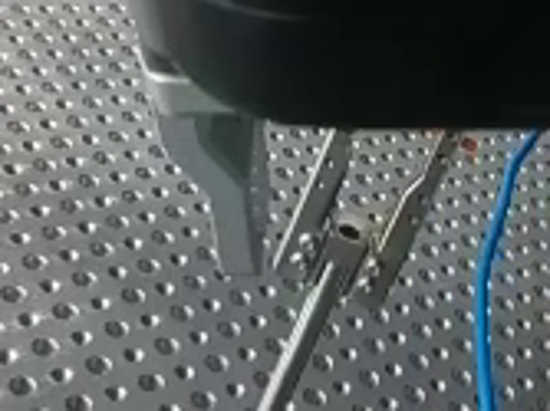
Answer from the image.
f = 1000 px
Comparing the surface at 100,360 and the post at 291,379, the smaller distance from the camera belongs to the post at 291,379.
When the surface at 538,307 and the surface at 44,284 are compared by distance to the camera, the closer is the surface at 44,284.
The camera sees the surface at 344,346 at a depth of 42 centimetres.
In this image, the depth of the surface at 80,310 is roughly 39 centimetres.
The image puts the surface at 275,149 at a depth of 51 centimetres.
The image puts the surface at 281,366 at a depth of 30 centimetres.
